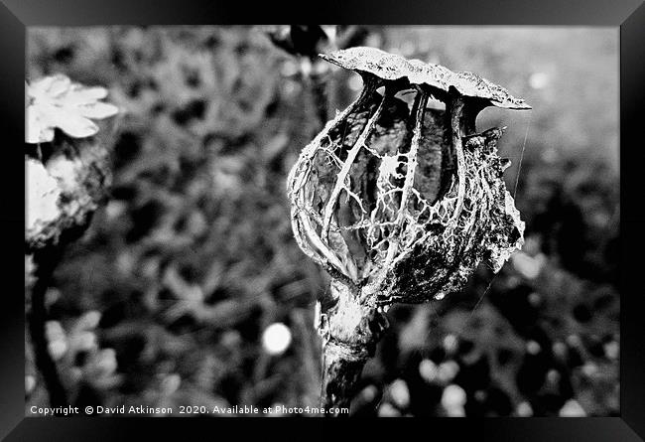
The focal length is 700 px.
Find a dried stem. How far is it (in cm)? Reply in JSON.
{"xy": [346, 344], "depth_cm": 12.0}
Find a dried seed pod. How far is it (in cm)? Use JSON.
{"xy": [401, 200], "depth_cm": 11.7}
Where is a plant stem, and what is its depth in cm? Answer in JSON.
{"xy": [40, 321], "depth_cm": 15.5}
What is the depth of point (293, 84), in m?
0.155
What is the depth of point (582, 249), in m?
0.156
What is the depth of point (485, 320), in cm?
15.7
